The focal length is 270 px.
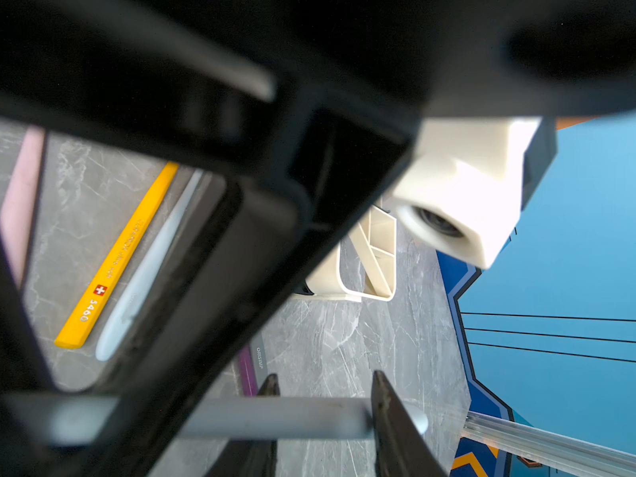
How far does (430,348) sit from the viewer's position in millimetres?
523

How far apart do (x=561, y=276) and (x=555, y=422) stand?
311 millimetres

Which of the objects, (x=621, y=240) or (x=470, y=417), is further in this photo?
(x=470, y=417)

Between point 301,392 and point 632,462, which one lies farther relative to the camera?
point 632,462

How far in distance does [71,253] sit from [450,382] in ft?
2.165

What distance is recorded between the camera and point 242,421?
6.4cm

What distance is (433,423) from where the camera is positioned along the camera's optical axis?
0.497 metres

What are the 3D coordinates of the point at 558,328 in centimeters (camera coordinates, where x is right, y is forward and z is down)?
(47.2, 51.2, 16.5)

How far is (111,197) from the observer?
19.4 centimetres

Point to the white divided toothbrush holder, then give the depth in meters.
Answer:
(379, 256), 0.233 meters

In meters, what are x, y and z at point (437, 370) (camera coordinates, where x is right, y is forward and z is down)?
(0.242, 0.537, 0.248)

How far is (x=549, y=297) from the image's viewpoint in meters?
0.507

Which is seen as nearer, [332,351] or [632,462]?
[332,351]

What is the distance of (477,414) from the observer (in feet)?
2.191

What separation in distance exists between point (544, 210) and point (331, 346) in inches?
18.03

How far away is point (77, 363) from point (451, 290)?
65.6 cm

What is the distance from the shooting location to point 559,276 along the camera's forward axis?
0.489 meters

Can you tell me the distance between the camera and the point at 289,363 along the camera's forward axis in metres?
0.284
